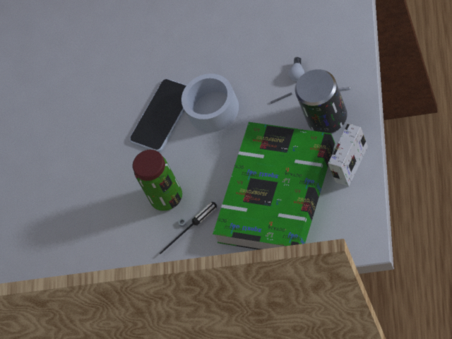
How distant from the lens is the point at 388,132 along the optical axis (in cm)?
472.2

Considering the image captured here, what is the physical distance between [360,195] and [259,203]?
177 millimetres

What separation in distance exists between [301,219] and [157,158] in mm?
271

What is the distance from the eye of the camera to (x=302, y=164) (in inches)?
145.97

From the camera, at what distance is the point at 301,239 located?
11.978ft

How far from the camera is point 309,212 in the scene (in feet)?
12.04

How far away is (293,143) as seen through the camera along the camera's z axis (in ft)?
12.25

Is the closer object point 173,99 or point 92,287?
point 92,287

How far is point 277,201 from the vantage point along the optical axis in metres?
3.68

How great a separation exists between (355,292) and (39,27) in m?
1.14

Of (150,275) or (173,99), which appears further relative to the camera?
(173,99)

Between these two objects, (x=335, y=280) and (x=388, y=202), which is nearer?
(x=335, y=280)

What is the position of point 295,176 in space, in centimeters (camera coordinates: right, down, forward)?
(12.2, 1.2, 370.0)

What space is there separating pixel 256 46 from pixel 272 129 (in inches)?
8.19

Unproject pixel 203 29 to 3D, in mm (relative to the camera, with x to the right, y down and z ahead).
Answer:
(-41, -261, 3941)

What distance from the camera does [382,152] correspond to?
3.72 meters

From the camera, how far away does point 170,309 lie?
10.453ft
